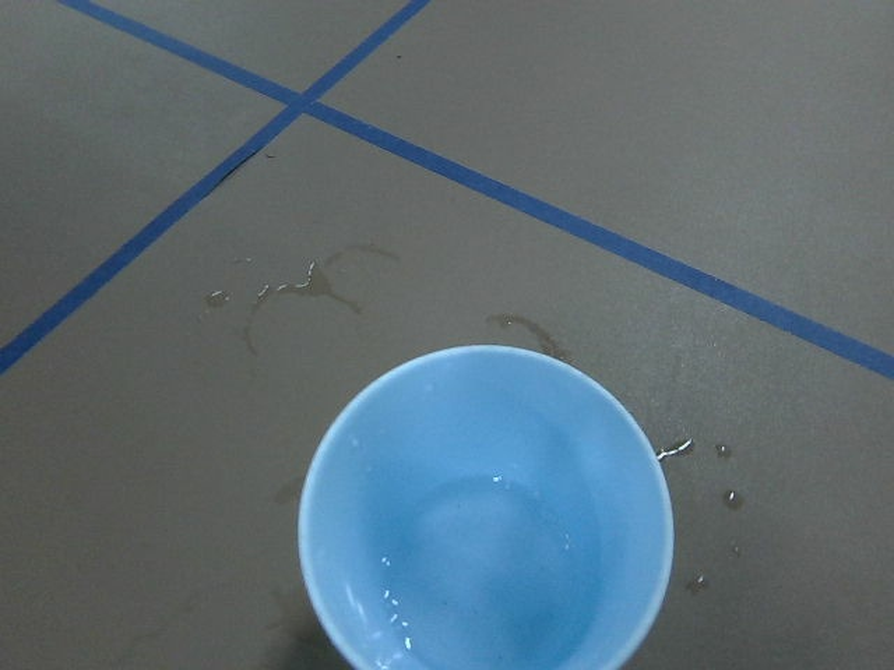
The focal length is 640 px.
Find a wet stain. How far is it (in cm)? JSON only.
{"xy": [548, 342], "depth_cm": 25.0}
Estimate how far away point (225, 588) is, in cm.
20.7
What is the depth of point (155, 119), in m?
0.326
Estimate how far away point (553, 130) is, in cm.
31.1
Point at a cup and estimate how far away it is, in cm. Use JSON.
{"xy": [485, 524], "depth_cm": 20.5}
